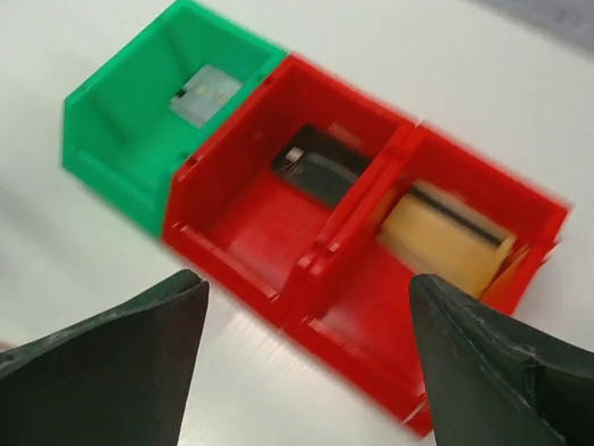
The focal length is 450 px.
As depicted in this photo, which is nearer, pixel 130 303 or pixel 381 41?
pixel 130 303

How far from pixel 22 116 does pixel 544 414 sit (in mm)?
511

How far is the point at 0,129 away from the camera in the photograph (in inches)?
17.53

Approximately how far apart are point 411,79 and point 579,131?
163 mm

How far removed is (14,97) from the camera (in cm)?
46.0

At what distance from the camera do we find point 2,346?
35.9cm

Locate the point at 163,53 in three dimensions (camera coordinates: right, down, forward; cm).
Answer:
(-11.8, -15.1, 40.1)

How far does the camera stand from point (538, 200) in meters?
0.292

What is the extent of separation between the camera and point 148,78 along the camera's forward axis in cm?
40.5

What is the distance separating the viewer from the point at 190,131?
1.384 feet

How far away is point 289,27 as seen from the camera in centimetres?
47.4

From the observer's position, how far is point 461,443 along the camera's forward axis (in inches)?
3.94

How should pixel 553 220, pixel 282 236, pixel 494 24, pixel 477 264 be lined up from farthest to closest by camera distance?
pixel 494 24, pixel 282 236, pixel 477 264, pixel 553 220

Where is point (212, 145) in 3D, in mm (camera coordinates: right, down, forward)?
(-61, -56, 329)

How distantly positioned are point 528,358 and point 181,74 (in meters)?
0.423

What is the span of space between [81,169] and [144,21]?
0.205 m

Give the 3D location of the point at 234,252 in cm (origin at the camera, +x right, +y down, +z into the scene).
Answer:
(-5.1, 2.4, 37.2)

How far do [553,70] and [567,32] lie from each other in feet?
0.183

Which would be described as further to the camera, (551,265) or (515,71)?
(515,71)

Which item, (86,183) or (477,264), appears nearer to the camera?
(477,264)

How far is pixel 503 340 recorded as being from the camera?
0.278ft

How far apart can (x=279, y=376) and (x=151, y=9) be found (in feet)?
1.357

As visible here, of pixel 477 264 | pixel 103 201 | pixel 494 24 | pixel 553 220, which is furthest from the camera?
pixel 494 24
